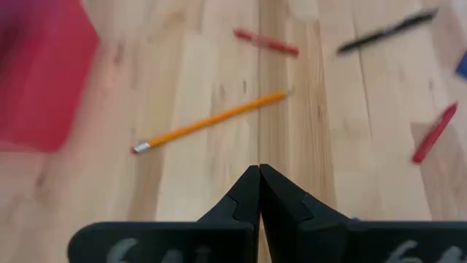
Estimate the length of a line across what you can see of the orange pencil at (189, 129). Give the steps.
True span ≈ 18.3 cm
Endpoints: (132, 151), (288, 92)
Apparent span = √((288 - 132)² + (151 - 92)²) = 167 px
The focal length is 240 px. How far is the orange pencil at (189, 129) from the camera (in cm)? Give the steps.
Distance from the camera = focal length × true span / apparent span = 240 × 18.3 / 167 = 26.3 cm
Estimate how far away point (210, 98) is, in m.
0.272
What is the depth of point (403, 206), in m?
0.224
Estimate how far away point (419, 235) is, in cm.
3.5
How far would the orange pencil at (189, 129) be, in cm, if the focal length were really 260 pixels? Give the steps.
Distance from the camera = focal length × true span / apparent span = 260 × 18.3 / 167 = 28.5 cm
